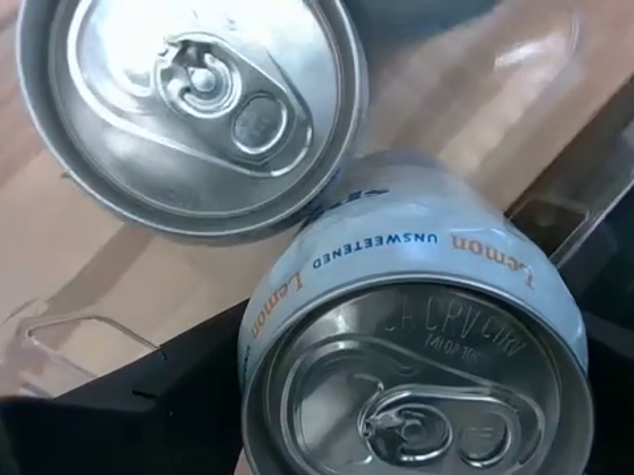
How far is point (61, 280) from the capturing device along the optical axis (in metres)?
0.207

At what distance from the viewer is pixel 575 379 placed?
67 millimetres

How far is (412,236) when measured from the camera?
7.1 centimetres

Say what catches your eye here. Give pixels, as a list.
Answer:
- blue band (388, 255)

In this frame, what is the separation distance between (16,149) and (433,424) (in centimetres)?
20.0

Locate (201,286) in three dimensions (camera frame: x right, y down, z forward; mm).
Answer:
(-57, 25, 219)

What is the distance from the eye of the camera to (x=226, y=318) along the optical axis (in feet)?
0.294

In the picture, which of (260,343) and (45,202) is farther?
(45,202)

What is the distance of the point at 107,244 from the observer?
20.7 centimetres

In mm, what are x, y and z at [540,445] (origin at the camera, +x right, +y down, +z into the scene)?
(38, 36, 69)

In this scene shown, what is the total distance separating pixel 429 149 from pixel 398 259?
6.62 inches

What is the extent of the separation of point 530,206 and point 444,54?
9.4 cm

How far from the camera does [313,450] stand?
0.240 ft

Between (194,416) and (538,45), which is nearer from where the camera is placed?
(194,416)

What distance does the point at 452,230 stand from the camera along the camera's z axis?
7.2 cm

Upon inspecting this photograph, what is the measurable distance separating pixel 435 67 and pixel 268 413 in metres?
0.191

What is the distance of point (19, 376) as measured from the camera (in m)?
0.216
